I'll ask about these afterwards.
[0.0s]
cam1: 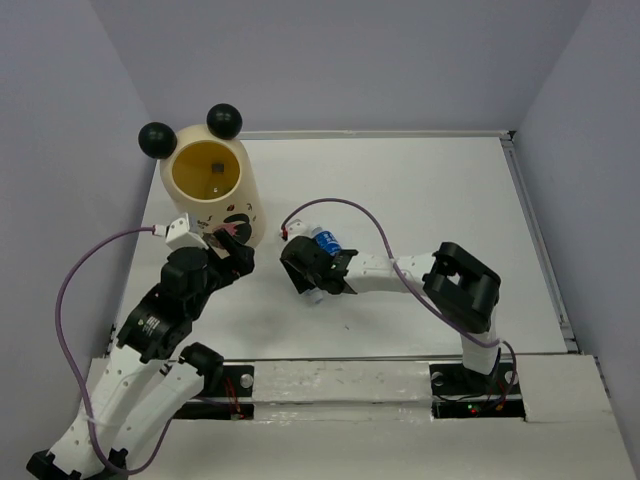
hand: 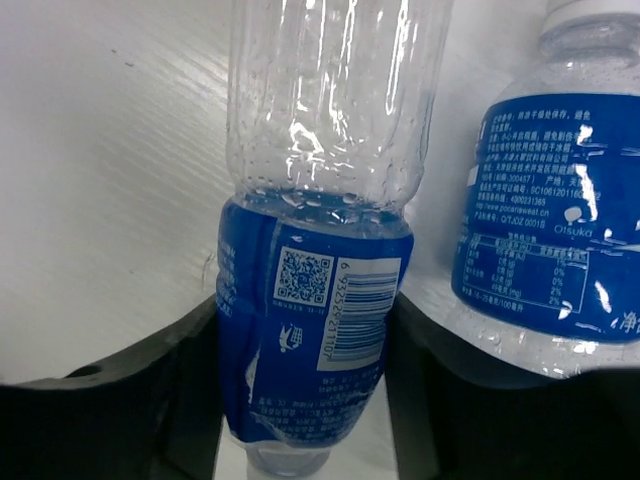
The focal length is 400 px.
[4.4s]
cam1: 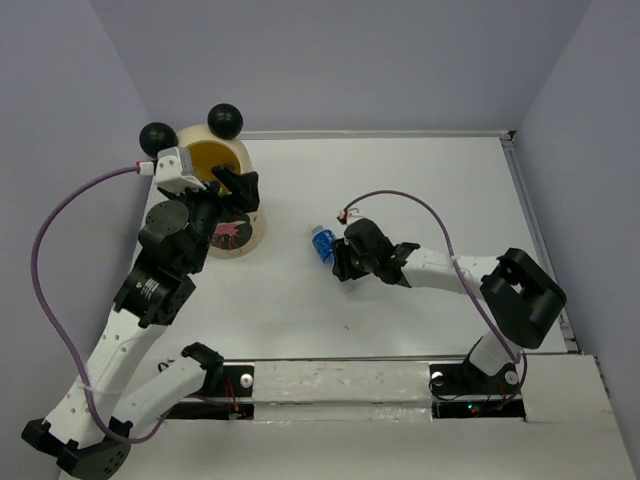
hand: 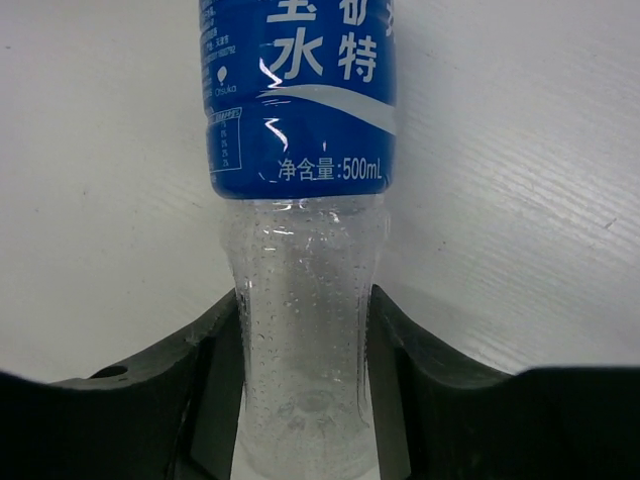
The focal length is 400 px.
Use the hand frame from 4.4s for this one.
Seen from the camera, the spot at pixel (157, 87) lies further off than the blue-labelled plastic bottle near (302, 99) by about 0.07 meters.
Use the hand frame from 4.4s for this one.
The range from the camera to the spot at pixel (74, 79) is 0.19 meters.
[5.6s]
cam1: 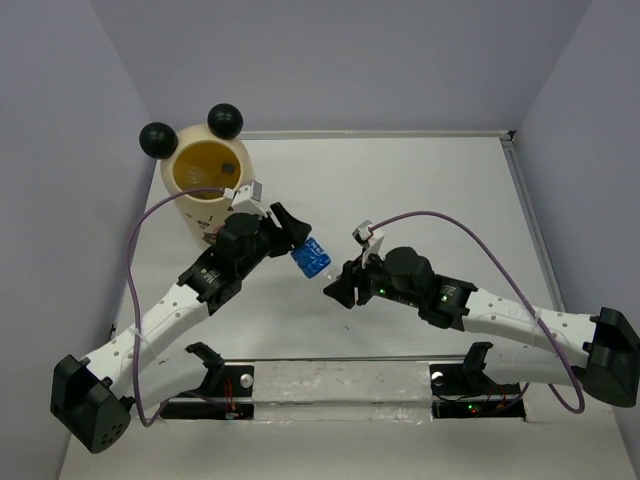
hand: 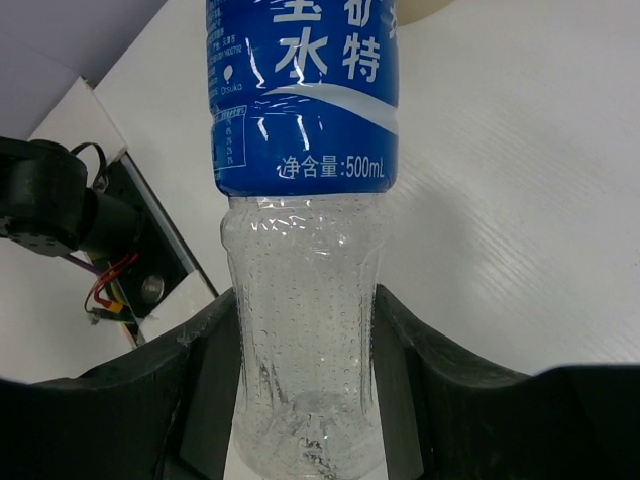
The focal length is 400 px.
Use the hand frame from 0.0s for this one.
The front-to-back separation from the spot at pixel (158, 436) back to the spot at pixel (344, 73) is 0.08 meters.
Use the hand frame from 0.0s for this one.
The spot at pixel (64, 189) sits 0.16 meters from the camera.
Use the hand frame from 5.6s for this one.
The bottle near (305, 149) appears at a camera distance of 0.11 meters.
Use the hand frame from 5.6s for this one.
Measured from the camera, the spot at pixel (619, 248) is 0.25 meters away.
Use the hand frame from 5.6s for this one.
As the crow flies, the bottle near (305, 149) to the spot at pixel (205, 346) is 0.06 meters.
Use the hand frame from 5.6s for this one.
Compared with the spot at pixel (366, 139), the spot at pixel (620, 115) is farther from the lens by 0.16 meters.
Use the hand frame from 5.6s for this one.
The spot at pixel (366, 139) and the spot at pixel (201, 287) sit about 0.31 meters from each other.
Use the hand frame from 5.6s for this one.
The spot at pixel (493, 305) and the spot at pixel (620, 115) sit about 0.16 meters from each other.
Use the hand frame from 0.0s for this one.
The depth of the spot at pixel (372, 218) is 0.11 meters.
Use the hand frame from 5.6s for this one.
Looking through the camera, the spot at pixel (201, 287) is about 0.38 meters away.
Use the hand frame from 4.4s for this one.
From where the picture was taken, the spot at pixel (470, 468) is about 0.05 meters away.
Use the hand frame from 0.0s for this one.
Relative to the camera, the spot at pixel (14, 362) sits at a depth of 0.17 meters.
